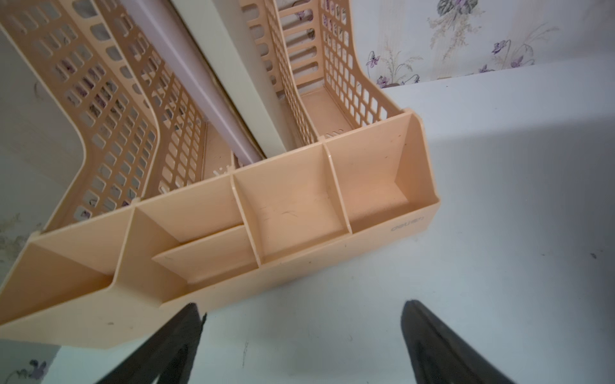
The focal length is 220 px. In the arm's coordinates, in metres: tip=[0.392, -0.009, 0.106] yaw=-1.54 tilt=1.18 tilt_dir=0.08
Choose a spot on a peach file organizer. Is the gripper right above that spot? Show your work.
Peach file organizer: pixel (299, 259)
Going straight down, the gripper lands at: (320, 345)
Gap right in the image ≈ -0.012 m
Gap up in the image ≈ 0.051 m
Image right, in the arm's axes = (cos(yaw), sin(yaw)) = (cos(-1.54), sin(-1.54)) = (0.031, -1.000)
Image up, in the arm's axes = (-sin(yaw), cos(yaw)) = (1.000, 0.031)
Move = gap right × image right + gap up × image up = -0.012 × (0.031, -1.000) + 0.051 × (1.000, 0.031) = (0.051, 0.014) m
New position = tip + move = (0.392, -0.009) + (0.051, 0.014) = (0.443, 0.005) m
Length of the move = √(0.051² + 0.014²) = 0.053 m
Lined up (within 0.02 m)? 0.053 ≥ 0.02, so no
